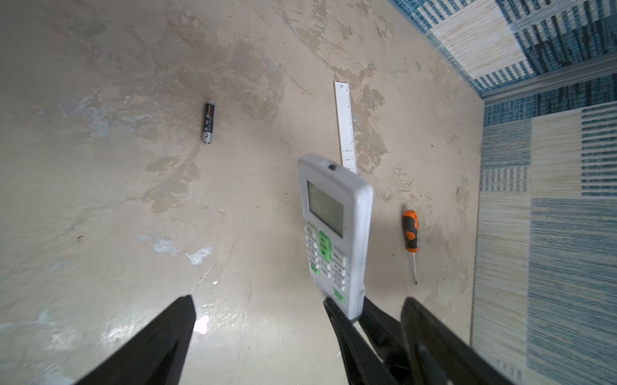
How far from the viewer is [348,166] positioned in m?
0.35

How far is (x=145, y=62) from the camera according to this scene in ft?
0.68

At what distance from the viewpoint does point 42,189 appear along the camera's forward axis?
172 mm

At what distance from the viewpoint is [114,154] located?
19.5cm

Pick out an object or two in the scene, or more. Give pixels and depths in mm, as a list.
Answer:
- raised remote control [335, 229]: 137 mm
- worktop [100, 206]: 190 mm

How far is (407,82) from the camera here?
0.45m

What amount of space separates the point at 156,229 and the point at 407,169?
44.0 centimetres

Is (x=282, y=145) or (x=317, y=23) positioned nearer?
(x=282, y=145)

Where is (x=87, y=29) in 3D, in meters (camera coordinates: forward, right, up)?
(0.187, -0.181, 0.128)

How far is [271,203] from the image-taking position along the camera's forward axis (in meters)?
0.28

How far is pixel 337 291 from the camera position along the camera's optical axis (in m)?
0.17

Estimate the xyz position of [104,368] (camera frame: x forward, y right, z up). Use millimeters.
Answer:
(61, -54, -49)

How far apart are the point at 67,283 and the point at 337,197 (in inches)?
9.09

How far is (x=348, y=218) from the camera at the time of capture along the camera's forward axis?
12.2 cm

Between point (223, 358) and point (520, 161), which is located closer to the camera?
point (223, 358)

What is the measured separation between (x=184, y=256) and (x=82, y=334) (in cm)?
9.2

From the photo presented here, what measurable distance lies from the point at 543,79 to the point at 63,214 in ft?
3.28

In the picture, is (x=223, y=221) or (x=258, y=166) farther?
(x=258, y=166)
